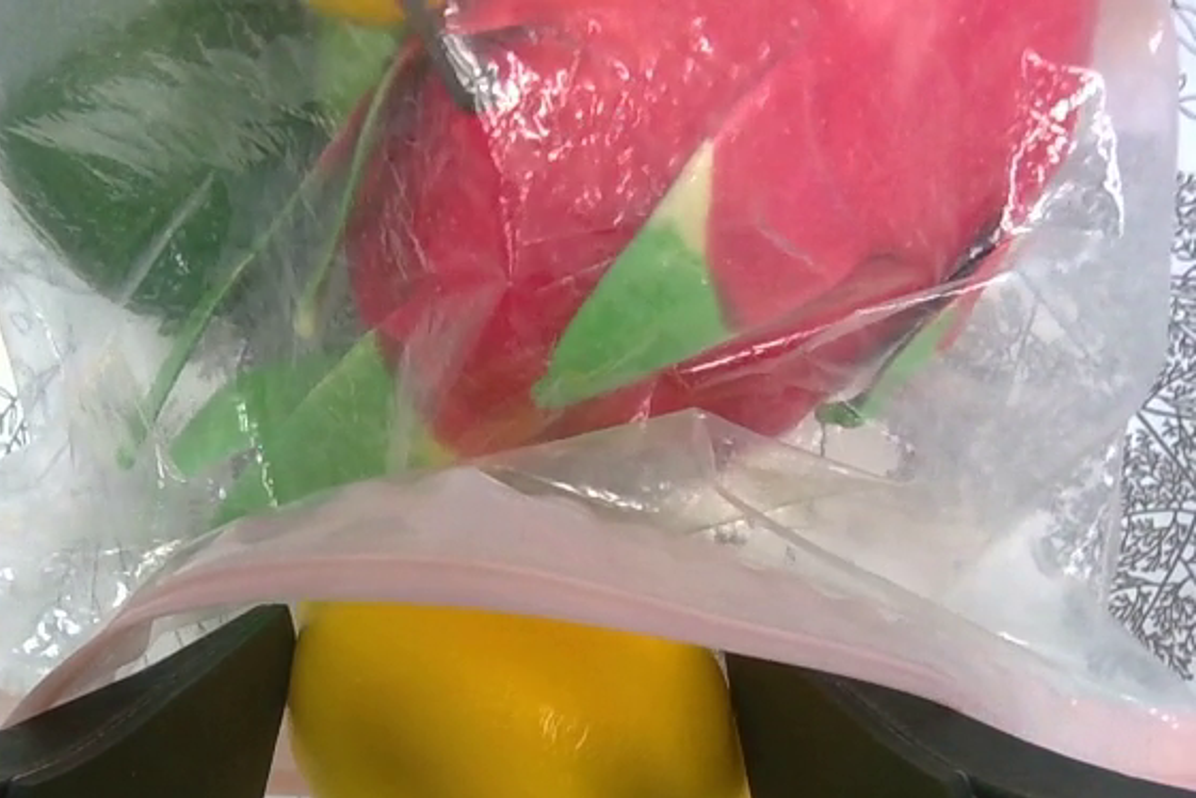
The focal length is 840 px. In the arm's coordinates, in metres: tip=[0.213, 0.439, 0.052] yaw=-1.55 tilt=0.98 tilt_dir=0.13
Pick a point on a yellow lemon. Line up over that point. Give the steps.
Yellow lemon: at (514, 779)
Going straight down, the gripper lands at: (506, 629)
Error right in the image ≈ 0.006 m
Error up in the image ≈ -0.021 m
Image right, in the arm's axes = (cos(yaw), sin(yaw)) = (cos(-1.55), sin(-1.55)) = (0.021, -1.000)
Image up, in the arm's axes = (-sin(yaw), cos(yaw)) = (1.000, 0.021)
Move = error right × image right + error up × image up = 0.006 × (0.021, -1.000) + (-0.021) × (1.000, 0.021) = (-0.021, -0.006) m
Target = tip + move = (0.213, 0.439) + (-0.021, -0.006) = (0.192, 0.433) m
Distance to move = √((-0.021)² + (-0.006)²) = 0.022 m
Lined up to begin with (within 0.02 m)? 0.022 ≥ 0.02, so no
